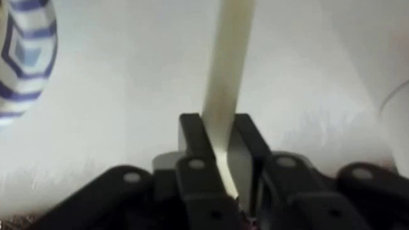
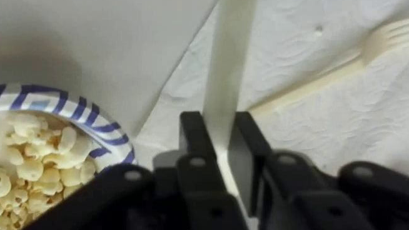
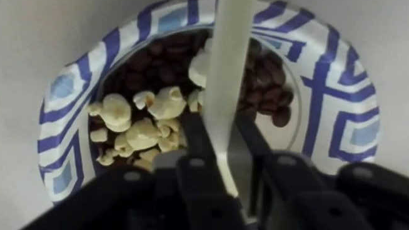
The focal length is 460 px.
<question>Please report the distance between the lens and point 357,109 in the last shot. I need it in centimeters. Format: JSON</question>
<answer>{"result_cm": 20.0}</answer>
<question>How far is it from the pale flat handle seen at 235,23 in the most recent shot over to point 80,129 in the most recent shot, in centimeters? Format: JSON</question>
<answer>{"result_cm": 9.4}</answer>
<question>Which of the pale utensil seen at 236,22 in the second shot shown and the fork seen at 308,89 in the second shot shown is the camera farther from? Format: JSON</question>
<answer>{"result": "fork"}</answer>
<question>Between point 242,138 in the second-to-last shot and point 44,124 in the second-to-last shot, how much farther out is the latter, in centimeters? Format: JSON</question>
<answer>{"result_cm": 9.9}</answer>
